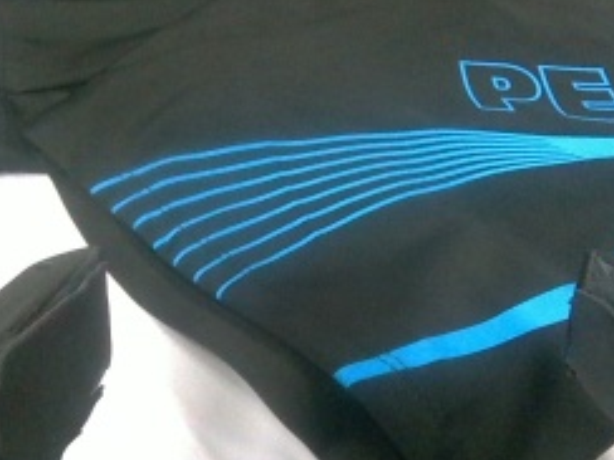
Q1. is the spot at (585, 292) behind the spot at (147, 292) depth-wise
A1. No.

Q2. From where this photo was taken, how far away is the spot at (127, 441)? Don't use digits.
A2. Five inches.

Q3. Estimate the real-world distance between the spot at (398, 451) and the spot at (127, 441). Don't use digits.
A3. Three inches.

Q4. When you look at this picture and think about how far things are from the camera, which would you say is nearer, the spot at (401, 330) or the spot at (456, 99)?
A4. The spot at (401, 330).

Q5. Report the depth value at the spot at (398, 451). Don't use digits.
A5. Five inches.

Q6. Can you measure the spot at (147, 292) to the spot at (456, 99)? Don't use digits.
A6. Six inches.

